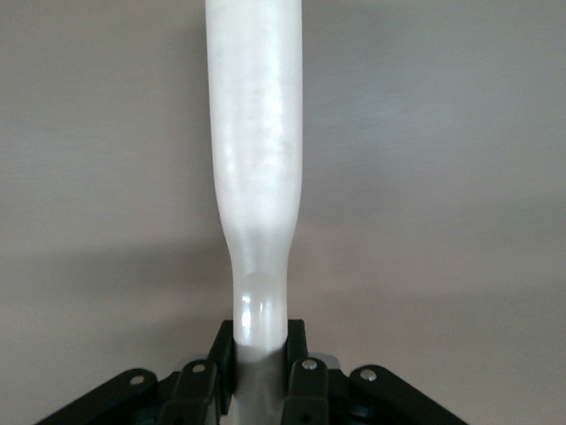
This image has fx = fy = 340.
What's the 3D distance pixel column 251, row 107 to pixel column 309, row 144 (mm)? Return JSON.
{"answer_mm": 89}
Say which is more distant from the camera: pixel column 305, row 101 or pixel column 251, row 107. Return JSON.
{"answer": "pixel column 305, row 101"}
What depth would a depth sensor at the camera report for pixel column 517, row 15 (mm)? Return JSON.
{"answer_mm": 206}
